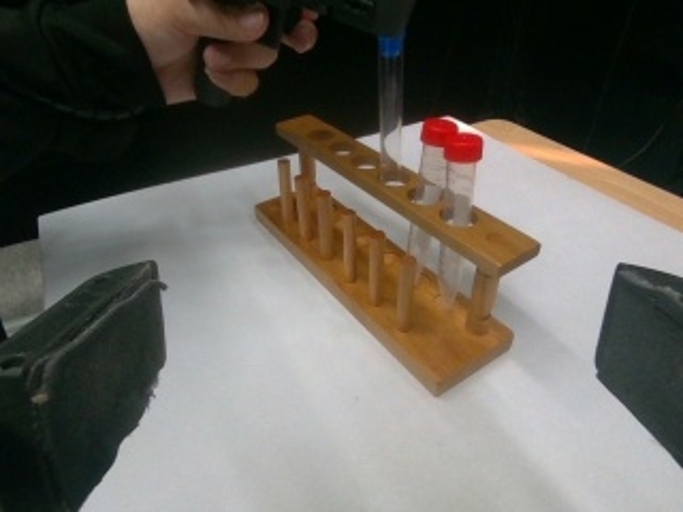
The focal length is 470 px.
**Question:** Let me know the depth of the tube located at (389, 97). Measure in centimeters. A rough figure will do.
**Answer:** about 29 cm

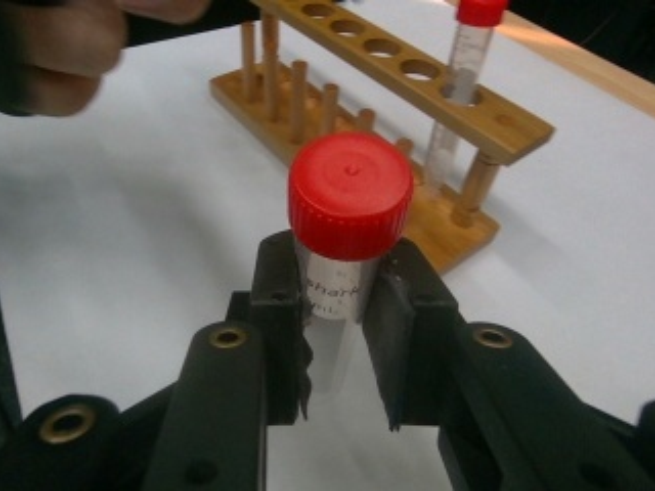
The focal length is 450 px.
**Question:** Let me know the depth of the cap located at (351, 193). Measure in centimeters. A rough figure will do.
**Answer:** about 7 cm

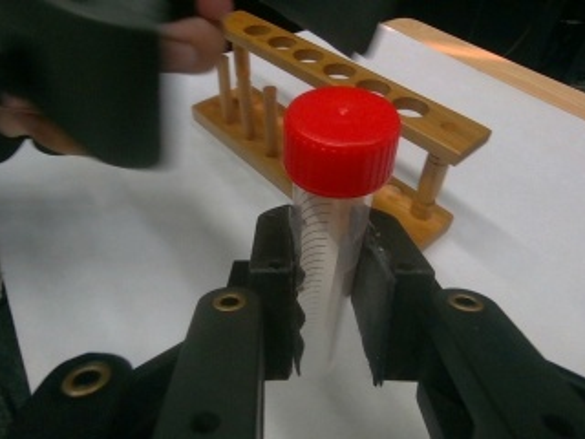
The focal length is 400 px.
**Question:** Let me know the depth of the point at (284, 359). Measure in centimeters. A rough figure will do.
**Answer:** about 8 cm

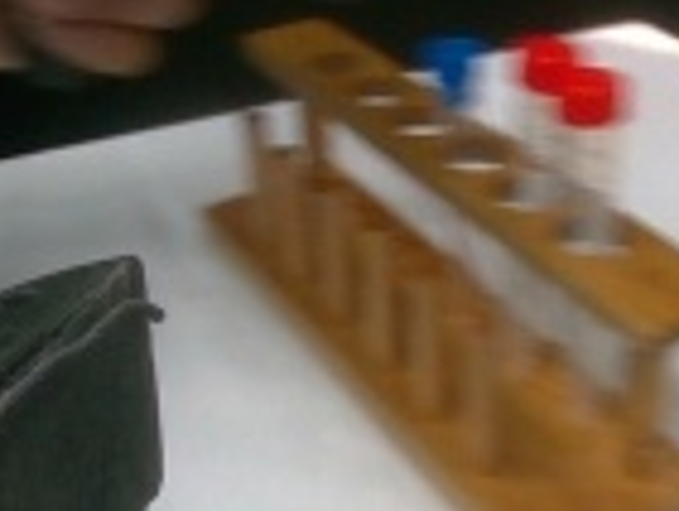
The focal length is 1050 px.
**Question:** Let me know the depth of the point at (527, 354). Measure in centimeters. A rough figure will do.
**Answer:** about 35 cm

